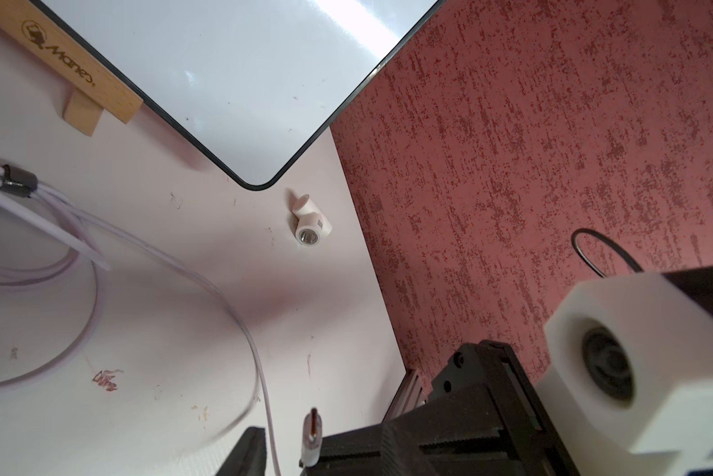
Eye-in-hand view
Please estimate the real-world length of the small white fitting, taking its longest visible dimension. 0.071m
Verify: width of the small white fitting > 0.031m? yes
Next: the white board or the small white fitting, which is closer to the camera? the white board
